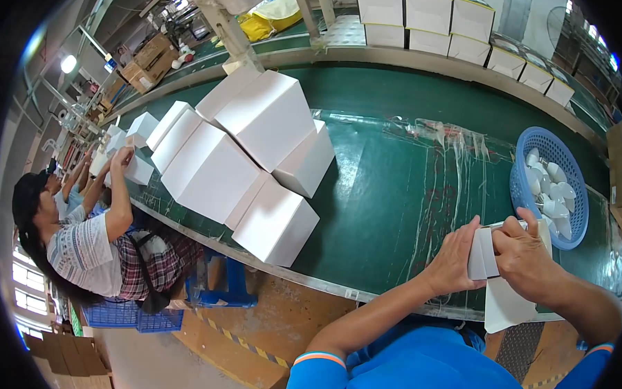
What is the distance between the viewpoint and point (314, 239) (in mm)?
417

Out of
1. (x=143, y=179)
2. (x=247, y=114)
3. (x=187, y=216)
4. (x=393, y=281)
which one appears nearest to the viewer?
(x=247, y=114)

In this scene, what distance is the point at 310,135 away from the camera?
370 millimetres

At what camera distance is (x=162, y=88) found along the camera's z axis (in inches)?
37.80

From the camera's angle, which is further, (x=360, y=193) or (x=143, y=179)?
(x=143, y=179)

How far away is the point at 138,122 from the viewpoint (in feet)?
2.369

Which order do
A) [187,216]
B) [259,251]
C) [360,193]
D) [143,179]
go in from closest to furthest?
1. [259,251]
2. [360,193]
3. [187,216]
4. [143,179]

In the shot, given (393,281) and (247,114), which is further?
(393,281)

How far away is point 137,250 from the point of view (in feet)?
1.863

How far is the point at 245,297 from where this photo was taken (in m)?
1.109

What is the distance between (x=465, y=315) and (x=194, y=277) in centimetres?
98.4

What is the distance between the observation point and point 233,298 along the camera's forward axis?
1029 mm

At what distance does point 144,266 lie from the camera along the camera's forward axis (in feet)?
1.836

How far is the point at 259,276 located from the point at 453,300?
3.787 feet

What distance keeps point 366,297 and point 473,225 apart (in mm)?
225

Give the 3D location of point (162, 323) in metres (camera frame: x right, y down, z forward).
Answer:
(-1.173, 0.971, 1.110)

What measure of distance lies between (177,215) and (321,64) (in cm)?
70.9

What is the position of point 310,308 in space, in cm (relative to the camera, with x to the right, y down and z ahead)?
(-0.9, 65.1, 109.7)

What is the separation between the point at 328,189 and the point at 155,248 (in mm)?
689

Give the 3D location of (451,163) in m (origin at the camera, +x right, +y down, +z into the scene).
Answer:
(0.312, -0.074, 0.395)

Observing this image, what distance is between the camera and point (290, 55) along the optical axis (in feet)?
2.107

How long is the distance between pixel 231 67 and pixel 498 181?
625mm

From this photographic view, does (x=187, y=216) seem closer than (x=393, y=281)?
No
